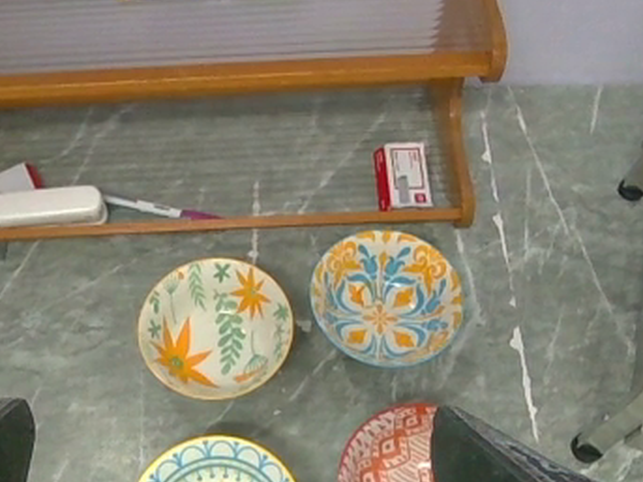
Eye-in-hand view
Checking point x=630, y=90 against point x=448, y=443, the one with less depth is point x=448, y=443.
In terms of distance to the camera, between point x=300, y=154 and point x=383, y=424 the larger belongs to point x=300, y=154.
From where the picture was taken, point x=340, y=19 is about 0.690 metres away.
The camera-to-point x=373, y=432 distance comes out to 0.536 metres.
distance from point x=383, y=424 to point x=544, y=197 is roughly 0.295 metres
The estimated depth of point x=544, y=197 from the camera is 0.716 metres.
